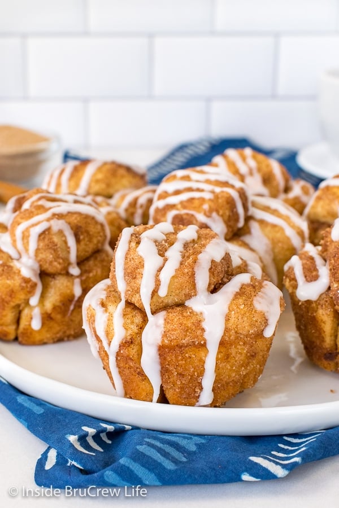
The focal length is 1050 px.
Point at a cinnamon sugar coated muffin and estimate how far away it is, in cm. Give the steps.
Pixel: (181, 317)
Opposite edges: (95, 287), (269, 349)
Apparent span = sqrt((269 - 95)**2 + (349 - 287)**2) = 185 px
Physical span ~ 7.0 cm
Distance = focal length * physical span / apparent span = 1050 * 7.0 / 185 = 39.7 cm
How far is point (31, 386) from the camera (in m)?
0.408
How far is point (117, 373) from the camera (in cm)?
39.9
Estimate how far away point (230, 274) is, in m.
0.406
